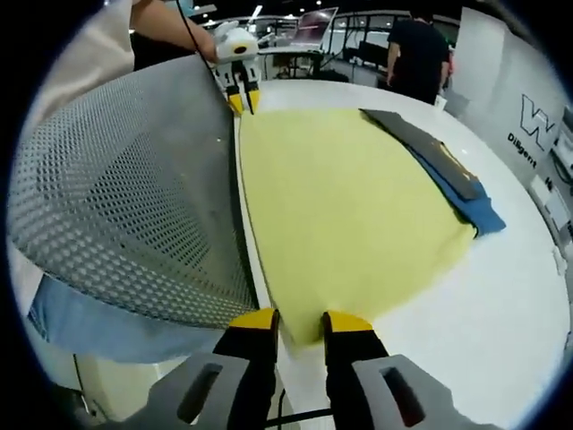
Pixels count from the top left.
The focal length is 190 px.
Next: the surface at <286, 182> or the surface at <337, 273>, which is closer to the camera? The surface at <337, 273>
How far from the camera would you say the surface at <285, 142> is? 9.7 inches
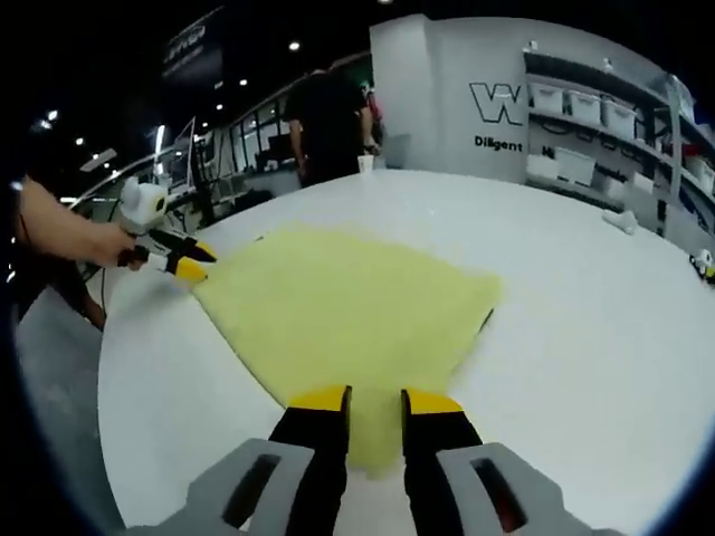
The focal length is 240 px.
Next: the surface at <435, 359> or the surface at <254, 242>, which is closer to the camera? The surface at <435, 359>
How far from the camera would you say the surface at <390, 89> is? 78.5 inches
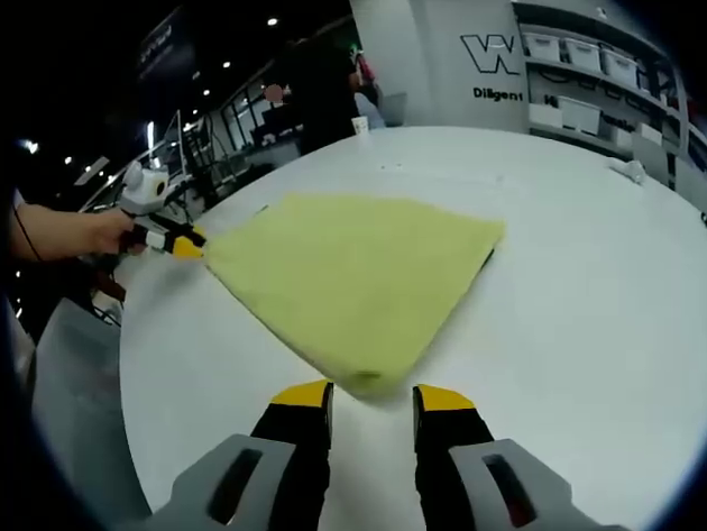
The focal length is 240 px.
Next: the surface at <233, 129> or the surface at <240, 400>, which is closer to the camera? The surface at <240, 400>
How far from the camera would you say the surface at <247, 406> is? 5.3 inches
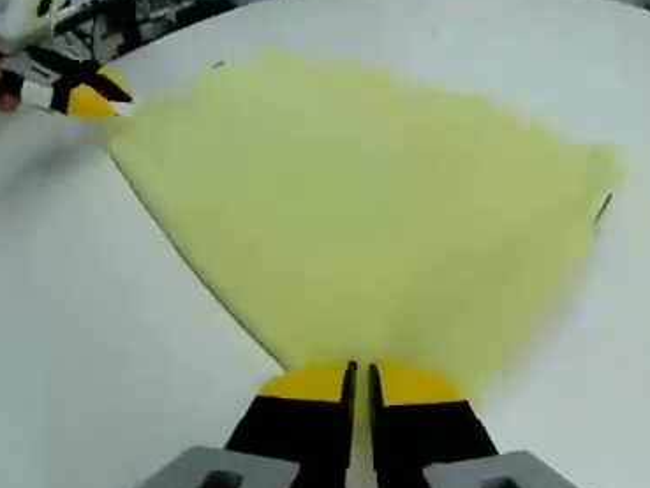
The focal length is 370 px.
Next: the surface at <94, 233> or the surface at <64, 87>, which is closer to the camera? The surface at <94, 233>
How far from the camera would you say the surface at <446, 50> is? 12.8 inches
